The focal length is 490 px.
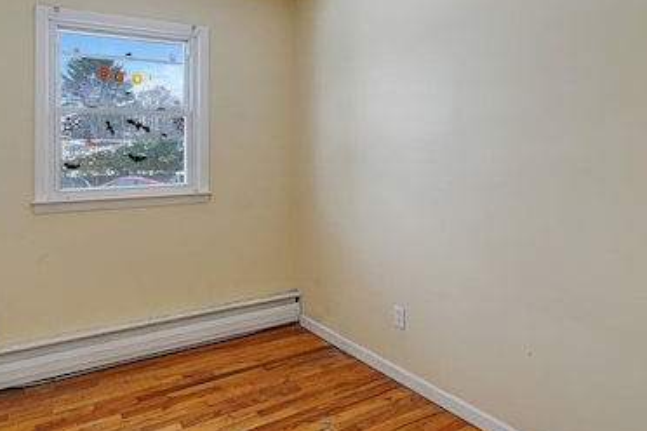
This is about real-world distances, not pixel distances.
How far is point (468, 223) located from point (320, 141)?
1.28 m

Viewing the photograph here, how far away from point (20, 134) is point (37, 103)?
20 cm

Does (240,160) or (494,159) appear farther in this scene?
(240,160)

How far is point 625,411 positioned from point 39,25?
3.23 m

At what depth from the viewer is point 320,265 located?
11.4ft

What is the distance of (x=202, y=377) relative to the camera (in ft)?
9.43

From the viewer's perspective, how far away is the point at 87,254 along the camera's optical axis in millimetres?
2850

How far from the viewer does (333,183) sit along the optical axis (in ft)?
10.8

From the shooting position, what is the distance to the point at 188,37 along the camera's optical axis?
3066mm

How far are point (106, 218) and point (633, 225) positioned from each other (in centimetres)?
262

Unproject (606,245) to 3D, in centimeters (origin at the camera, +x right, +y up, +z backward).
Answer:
(105, -10, -196)

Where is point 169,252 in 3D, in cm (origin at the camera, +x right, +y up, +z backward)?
(-100, -23, -315)

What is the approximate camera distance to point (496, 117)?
225 cm

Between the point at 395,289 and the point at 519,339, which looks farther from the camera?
the point at 395,289

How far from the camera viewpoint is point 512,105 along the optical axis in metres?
2.19

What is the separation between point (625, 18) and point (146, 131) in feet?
8.39

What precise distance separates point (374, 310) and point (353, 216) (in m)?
0.57

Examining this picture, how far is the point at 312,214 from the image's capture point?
3517 millimetres

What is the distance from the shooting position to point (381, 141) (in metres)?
2.87

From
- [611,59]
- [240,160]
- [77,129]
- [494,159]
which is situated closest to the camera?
[611,59]

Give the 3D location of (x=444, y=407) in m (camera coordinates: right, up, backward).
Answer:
(0.59, -0.94, -2.65)

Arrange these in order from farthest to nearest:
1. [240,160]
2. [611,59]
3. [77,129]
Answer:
[240,160]
[77,129]
[611,59]
